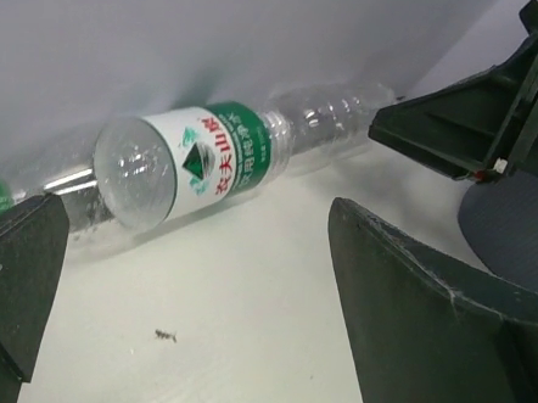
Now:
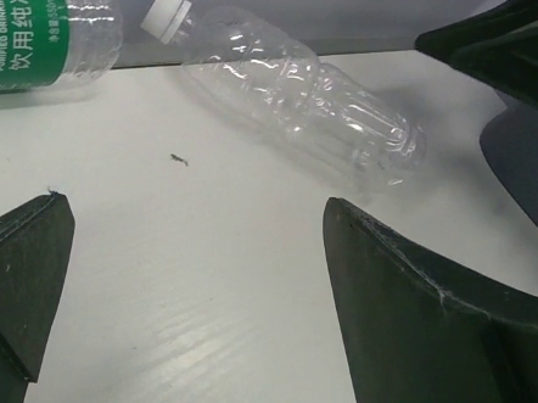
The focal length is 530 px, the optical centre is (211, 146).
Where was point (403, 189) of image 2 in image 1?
hidden
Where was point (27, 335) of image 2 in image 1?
on the gripper
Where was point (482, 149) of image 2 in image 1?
[461, 229]
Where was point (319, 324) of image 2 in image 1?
out of view
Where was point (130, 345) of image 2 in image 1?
out of view
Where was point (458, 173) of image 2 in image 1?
hidden
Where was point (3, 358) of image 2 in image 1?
on the gripper
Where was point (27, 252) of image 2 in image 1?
on the gripper
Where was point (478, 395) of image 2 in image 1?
on the gripper
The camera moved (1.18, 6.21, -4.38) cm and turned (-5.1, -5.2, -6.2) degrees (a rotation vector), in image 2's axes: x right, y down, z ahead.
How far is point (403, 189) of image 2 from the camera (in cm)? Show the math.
In image 1: hidden, so can't triangulate
Depth ≈ 44.2 cm
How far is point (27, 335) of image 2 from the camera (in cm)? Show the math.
In image 1: it moves with the camera, so can't triangulate
Depth ≈ 11.5 cm
